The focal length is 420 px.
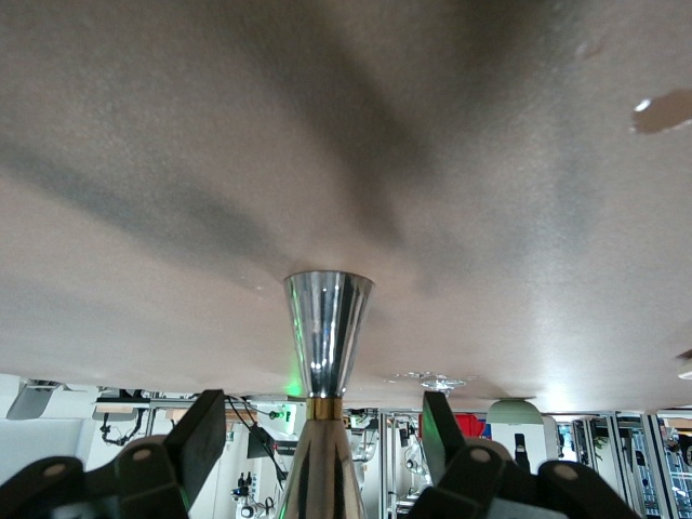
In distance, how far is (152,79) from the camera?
2.90 inches

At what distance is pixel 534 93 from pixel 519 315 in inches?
6.87

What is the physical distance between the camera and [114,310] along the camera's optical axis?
23.9 cm

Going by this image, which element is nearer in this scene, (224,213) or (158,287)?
(224,213)

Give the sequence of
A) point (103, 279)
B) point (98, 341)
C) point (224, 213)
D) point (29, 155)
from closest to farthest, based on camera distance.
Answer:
point (29, 155), point (224, 213), point (103, 279), point (98, 341)

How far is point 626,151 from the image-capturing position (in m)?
0.091

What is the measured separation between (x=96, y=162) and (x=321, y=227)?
62 mm

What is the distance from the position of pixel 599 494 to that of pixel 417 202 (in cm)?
8.1

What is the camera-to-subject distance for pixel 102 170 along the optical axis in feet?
0.334

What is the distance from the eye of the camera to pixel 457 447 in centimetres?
11.7

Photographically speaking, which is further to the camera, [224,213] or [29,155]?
[224,213]

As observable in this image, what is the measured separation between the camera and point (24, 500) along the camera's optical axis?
9.2 centimetres

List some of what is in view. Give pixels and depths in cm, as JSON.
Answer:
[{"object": "jigger", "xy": [324, 356], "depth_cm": 16.9}]

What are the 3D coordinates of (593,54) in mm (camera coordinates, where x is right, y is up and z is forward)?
(39, 34, 67)

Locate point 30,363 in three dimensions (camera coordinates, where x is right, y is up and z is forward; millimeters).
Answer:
(-383, -120, 499)

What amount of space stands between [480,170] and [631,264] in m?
0.095

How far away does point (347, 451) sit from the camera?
0.524 ft

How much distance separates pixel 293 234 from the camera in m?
0.136
